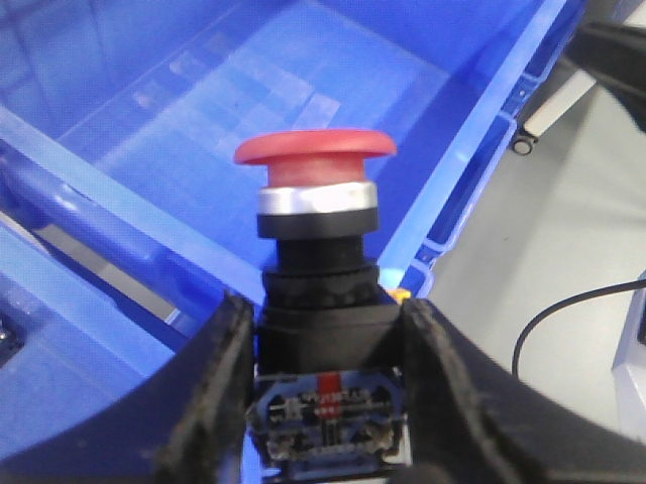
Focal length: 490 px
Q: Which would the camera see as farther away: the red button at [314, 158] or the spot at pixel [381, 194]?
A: That would be the spot at pixel [381, 194].
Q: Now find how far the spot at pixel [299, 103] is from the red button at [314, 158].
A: Approximately 44 centimetres.
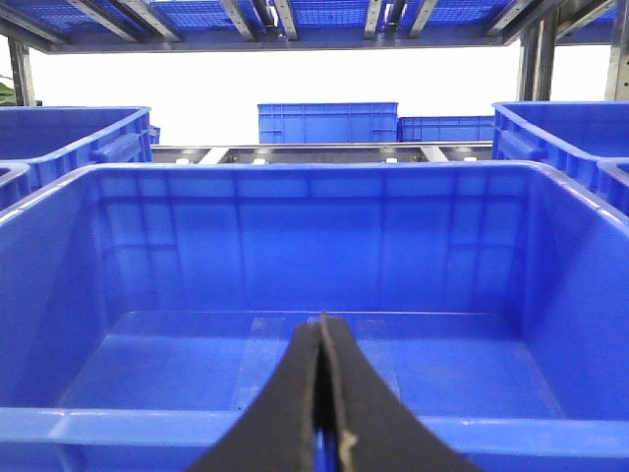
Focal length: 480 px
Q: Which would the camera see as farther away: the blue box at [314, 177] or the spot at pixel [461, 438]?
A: That would be the blue box at [314, 177].
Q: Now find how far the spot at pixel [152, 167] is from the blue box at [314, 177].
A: Approximately 15 centimetres.
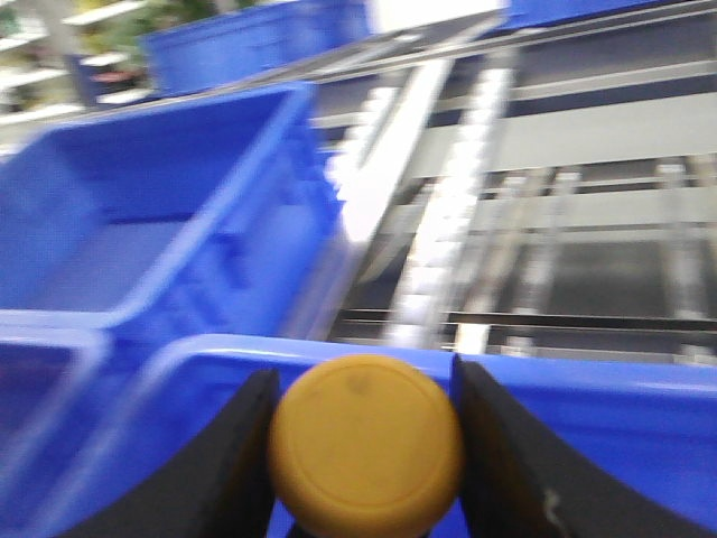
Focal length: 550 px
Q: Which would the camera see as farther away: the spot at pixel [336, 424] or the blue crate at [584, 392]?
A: That would be the blue crate at [584, 392].
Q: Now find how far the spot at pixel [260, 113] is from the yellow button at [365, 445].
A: Approximately 55 centimetres.
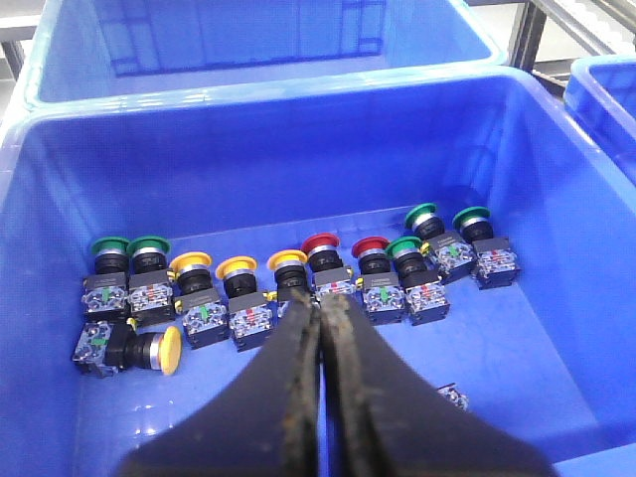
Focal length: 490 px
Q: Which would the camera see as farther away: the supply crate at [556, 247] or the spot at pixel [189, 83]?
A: That would be the spot at pixel [189, 83].
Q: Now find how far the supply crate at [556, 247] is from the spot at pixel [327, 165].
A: Approximately 21 centimetres.
